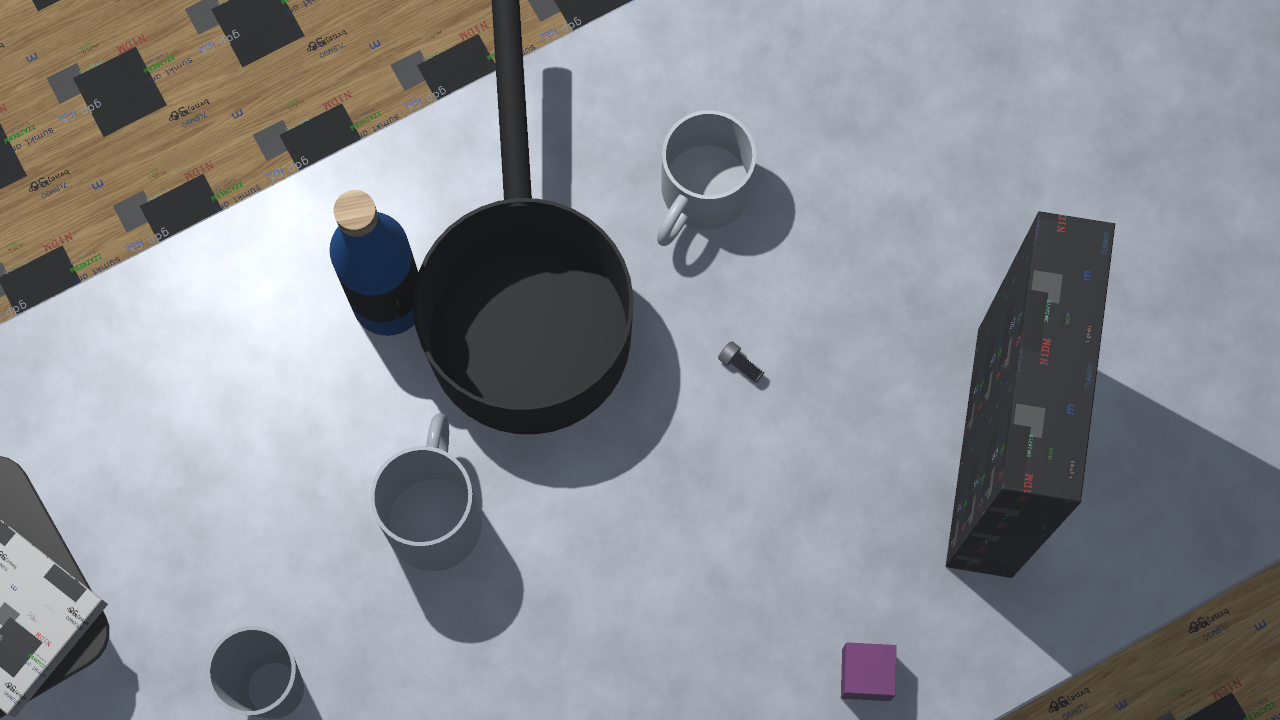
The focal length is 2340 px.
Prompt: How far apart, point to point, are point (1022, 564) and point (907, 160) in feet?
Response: ~1.2 ft

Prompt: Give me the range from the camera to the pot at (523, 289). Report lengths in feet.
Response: ~6.2 ft

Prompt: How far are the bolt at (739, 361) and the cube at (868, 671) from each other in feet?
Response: ~0.9 ft

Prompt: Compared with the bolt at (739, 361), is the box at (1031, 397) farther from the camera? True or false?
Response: False

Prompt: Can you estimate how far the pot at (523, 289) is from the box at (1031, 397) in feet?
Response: ~1.6 ft

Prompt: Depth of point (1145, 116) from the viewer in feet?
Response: ~6.4 ft

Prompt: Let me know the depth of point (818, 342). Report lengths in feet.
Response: ~6.2 ft

